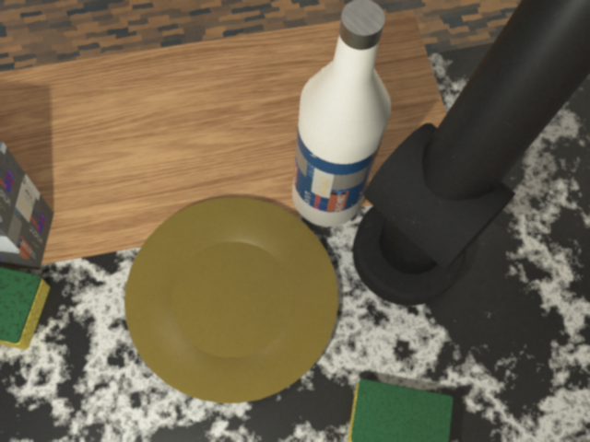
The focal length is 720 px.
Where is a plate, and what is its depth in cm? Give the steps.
Pixel: (230, 300)
Edges: (124, 300), (337, 300)
Span in the image = 337 - 124 = 213 px
True span ≈ 20.9 cm
Depth = focal length * true span / span in the image = 720 * 20.9 / 213 = 70.6 cm
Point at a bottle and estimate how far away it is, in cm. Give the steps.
Pixel: (342, 122)
Edges: (300, 108), (388, 117)
Span in the image = sqrt((388 - 300)^2 + (117 - 108)^2) = 88 px
True span ≈ 7.2 cm
Depth = focal length * true span / span in the image = 720 * 7.2 / 88 = 58.9 cm
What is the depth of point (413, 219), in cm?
58.4
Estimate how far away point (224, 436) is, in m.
0.681
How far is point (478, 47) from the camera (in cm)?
85.4
